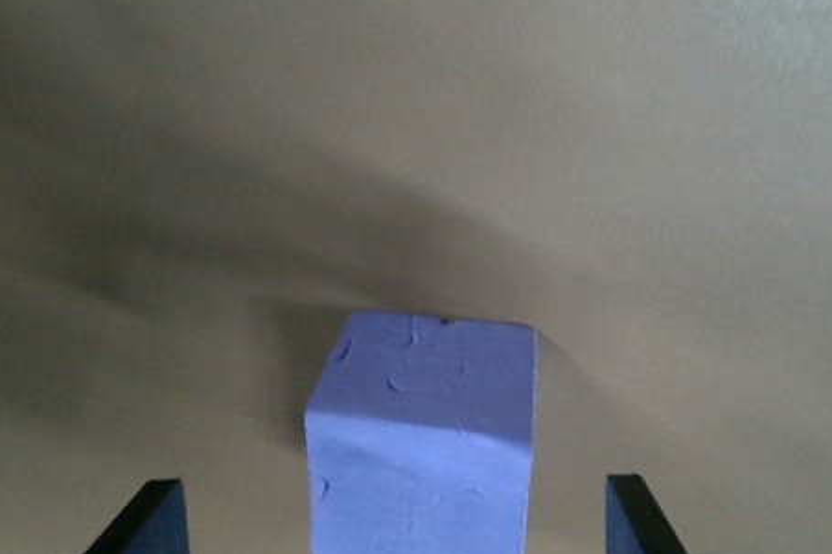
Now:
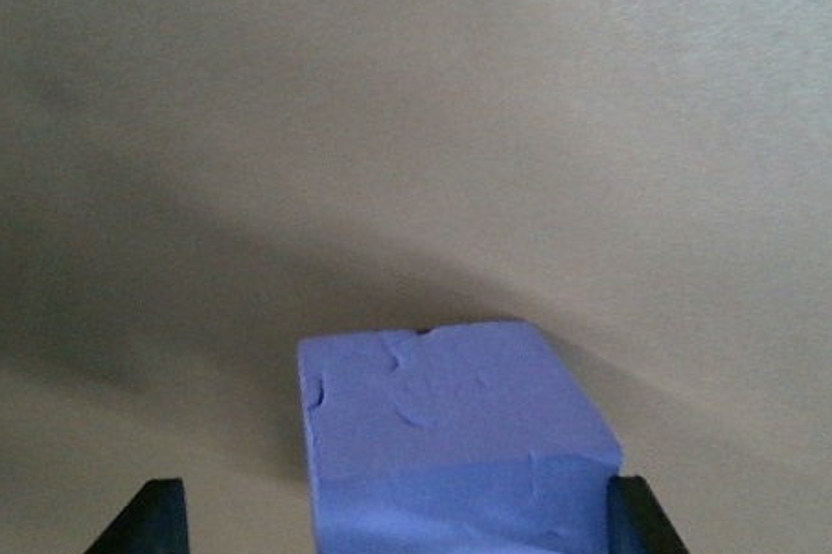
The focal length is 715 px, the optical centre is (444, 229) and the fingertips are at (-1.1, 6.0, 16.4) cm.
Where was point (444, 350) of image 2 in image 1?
[452, 339]
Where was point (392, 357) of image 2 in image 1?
[411, 337]
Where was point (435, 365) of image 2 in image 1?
[437, 349]
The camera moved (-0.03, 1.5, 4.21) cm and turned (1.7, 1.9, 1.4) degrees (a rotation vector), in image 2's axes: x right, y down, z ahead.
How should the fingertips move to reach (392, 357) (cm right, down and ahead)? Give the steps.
Same point in image 1: (411, 337)
Lens distortion: small
With the camera's turn undone = (411, 337) rotated by (-1.7, -1.9, -1.4) degrees = (390, 360)
Disparity in y = 360 - 357 = 3 px, too small to triangulate
Depth by eye ≈ 17.1 cm
Right of the camera = (x - centre x) · depth / focal length = (392 - 444) · 17.1 / 715 = -1.2 cm
Down from the camera = (y - centre y) · depth / focal length = (357 - 229) · 17.1 / 715 = 3.1 cm
From the fingertips = (right, down, depth) - fingertips = (-1.2, 3.1, 17.1) - (-1.1, 6.0, 16.4) = (-0.1, -2.9, 0.7) cm
Would closing now pinch that exact spot? no
